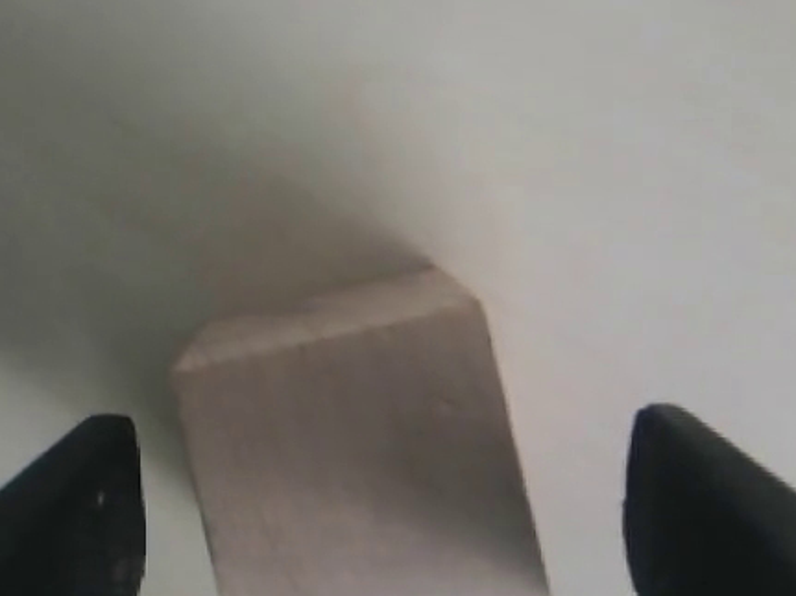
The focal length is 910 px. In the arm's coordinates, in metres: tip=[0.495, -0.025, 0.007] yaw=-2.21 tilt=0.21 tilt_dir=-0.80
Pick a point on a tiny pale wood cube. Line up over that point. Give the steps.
Tiny pale wood cube: at (349, 434)
Spot straight below the gripper: (384, 481)
Offset right in the image ≈ -0.005 m
Offset up in the image ≈ 0.010 m
Image right, in the arm's axes = (cos(yaw), sin(yaw)) = (cos(-2.21), sin(-2.21)) = (-0.597, -0.803)
Image up, in the arm's axes = (-sin(yaw), cos(yaw)) = (0.803, -0.597)
Move = offset right × image right + offset up × image up = -0.005 × (-0.597, -0.803) + 0.010 × (0.803, -0.597) = (0.011, -0.002) m
Goal = tip + move = (0.495, -0.025) + (0.011, -0.002) = (0.506, -0.027) m
Distance to move = √(0.011² + (-0.002)²) = 0.011 m
Already lined up (within 0.02 m)? 0.011 < 0.02, so yes
